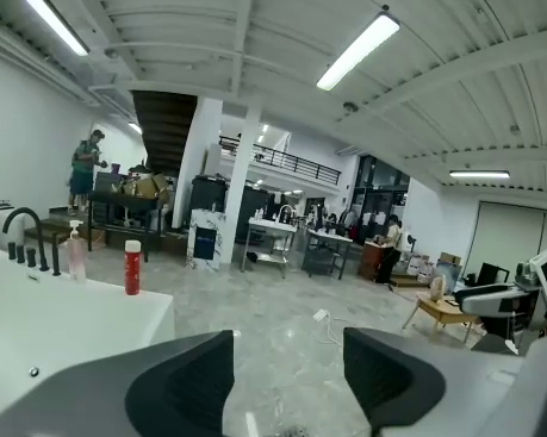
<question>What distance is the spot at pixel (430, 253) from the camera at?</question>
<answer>Roughly 4.11 m from the viewpoint.</answer>
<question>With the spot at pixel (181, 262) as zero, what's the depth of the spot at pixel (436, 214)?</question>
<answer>Looks like 1.70 m.</answer>
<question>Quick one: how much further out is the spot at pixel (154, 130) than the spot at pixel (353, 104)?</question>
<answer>About 1.31 m further away.</answer>
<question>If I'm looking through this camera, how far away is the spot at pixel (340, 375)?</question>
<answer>About 0.89 m.</answer>
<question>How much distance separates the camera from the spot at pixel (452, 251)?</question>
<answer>Around 3.54 m.</answer>
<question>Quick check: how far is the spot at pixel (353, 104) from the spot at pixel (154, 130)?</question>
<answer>They're about 3.68 m apart.</answer>
